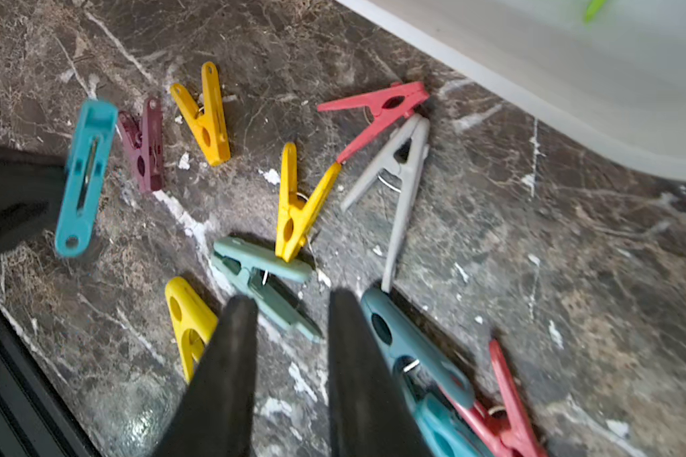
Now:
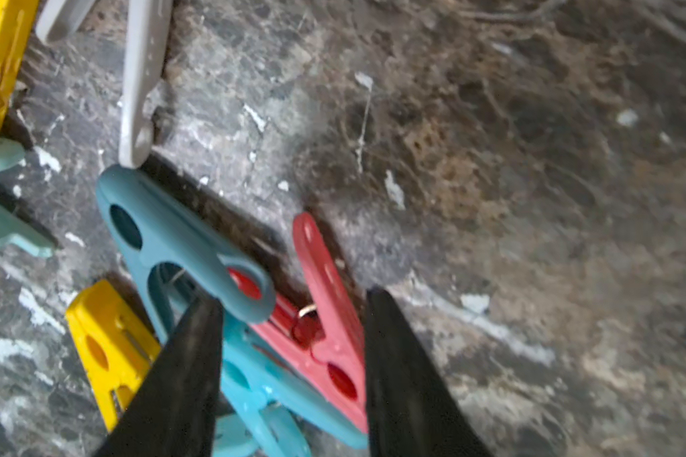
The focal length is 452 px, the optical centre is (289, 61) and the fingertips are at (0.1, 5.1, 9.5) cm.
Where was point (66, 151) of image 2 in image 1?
[336, 274]
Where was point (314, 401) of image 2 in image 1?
out of view
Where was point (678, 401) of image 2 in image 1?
out of view
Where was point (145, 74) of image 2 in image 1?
[401, 237]
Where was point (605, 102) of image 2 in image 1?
out of view
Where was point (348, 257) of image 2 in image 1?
[523, 377]
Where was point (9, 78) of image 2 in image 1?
[311, 225]
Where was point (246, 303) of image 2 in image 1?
[457, 395]
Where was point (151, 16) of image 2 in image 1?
[409, 205]
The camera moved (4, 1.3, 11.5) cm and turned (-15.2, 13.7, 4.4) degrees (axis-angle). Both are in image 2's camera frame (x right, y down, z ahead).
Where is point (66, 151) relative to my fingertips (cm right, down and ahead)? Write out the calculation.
In image 1: (336, 274)
Lens distortion: small
Without the rotation = (336, 274) rotated by (15.2, -13.7, -4.4) degrees = (238, 141)
Parallax in x = 238 − 66 = 172 px
Pixels from centre = 238 − 289 = -51 px
Depth = (focal length × move right − pixels from centre × move ahead) ÷ parallax = (452 × 4 − (-51) × 11.5) ÷ 172 = (1808 − (-586.5)) ÷ 172 = 2394.5 ÷ 172 = 13.9 cm
Right of the camera ≈ -6.9 cm
Down from the camera ≈ 2.6 cm
From the fingertips = (right, down, depth) − fingertips = (-6.9, 2.6, 13.9) − (0.1, 5.1, 9.5) = (-7.0, -2.5, 4.4) cm
Would closing now pinch that exact spot? no
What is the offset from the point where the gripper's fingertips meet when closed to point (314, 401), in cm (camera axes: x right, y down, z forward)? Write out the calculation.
In image 1: out of view, so can't triangulate
Estimated depth ≈ 12.5 cm
Right of the camera ≈ 0.7 cm
Down from the camera ≈ 8.8 cm
From the fingertips = (right, down, depth) − fingertips = (0.7, 8.8, 12.5) − (0.1, 5.1, 9.5) = (0.6, 3.7, 3.0) cm
Would closing now pinch that exact spot? no
